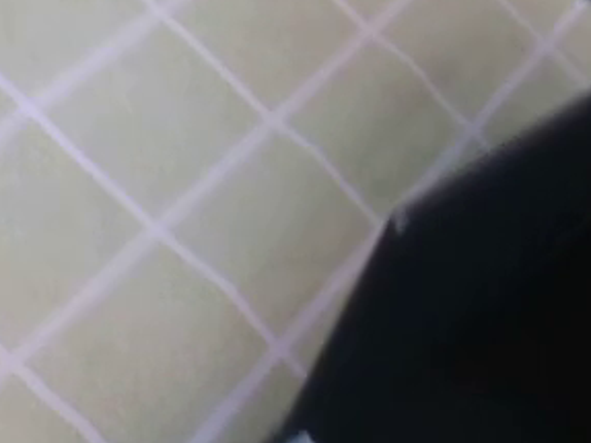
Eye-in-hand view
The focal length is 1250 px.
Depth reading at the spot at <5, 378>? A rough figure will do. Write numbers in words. Twenty-six centimetres
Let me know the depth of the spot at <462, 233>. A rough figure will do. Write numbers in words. Twenty-two centimetres
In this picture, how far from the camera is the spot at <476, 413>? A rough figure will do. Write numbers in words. Thirty centimetres
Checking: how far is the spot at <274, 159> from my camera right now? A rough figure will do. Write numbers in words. Thirty-one centimetres
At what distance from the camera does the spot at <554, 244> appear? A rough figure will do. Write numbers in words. Thirty centimetres
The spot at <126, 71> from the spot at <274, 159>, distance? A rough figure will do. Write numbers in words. Four centimetres
